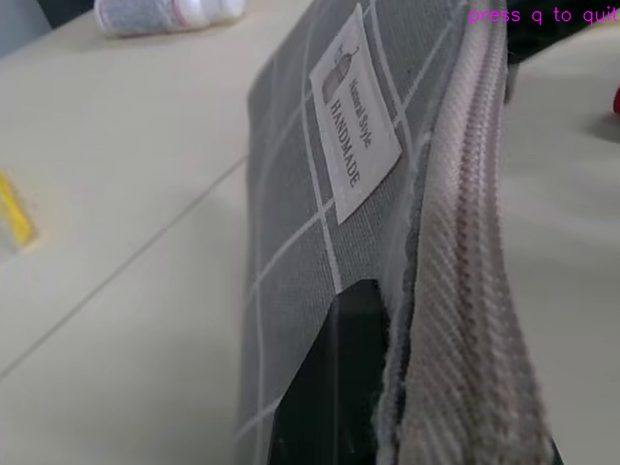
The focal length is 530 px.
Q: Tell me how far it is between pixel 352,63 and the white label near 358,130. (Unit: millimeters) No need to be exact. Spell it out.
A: twenty-four millimetres
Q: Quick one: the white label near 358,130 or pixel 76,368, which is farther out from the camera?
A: pixel 76,368
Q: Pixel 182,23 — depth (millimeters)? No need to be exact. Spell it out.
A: four hundred seventy-one millimetres
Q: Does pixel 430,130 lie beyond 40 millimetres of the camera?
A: yes
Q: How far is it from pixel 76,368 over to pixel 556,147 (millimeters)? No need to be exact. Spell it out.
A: two hundred twenty millimetres
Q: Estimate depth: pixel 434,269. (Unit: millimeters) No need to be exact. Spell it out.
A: sixty-four millimetres
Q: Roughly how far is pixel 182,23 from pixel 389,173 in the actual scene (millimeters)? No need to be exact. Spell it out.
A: four hundred twenty-three millimetres
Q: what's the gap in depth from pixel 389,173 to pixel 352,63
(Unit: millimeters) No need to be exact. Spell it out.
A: thirty millimetres
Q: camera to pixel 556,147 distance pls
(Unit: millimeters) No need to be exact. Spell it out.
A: two hundred twenty-nine millimetres
